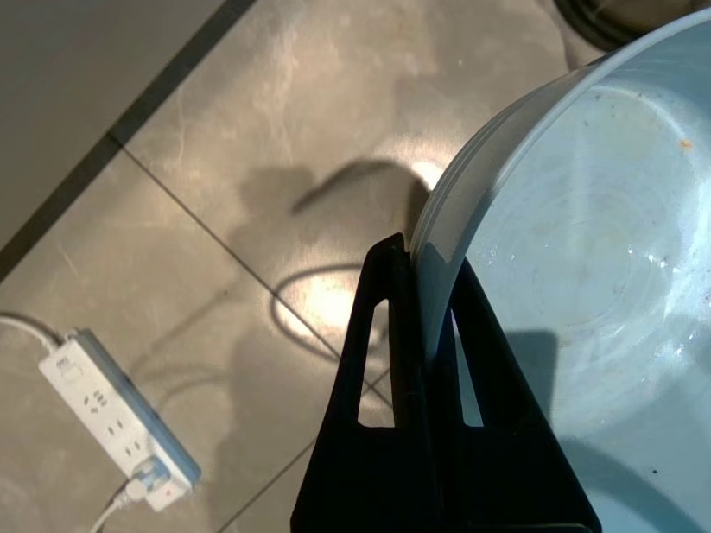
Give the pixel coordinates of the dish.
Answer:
[676, 285]

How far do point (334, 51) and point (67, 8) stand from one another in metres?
0.293

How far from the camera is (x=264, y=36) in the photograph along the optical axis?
1.910ft

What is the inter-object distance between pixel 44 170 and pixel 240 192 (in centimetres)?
19.9

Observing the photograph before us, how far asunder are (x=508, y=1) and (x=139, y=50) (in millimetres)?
364

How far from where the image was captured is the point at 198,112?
59.9cm

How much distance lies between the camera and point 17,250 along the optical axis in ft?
2.050

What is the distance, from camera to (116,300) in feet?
2.071

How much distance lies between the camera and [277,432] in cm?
64.3

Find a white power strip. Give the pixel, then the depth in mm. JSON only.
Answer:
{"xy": [119, 419], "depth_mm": 616}

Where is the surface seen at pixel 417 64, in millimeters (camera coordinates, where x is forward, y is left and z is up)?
(580, -64, 207)

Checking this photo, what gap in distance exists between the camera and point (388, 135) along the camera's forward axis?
1.934 ft

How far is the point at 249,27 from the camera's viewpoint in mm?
582

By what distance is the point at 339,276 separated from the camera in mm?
614

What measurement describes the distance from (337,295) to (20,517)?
468mm

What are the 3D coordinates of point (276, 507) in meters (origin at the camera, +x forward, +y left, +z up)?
(0.650, 0.092, -0.283)
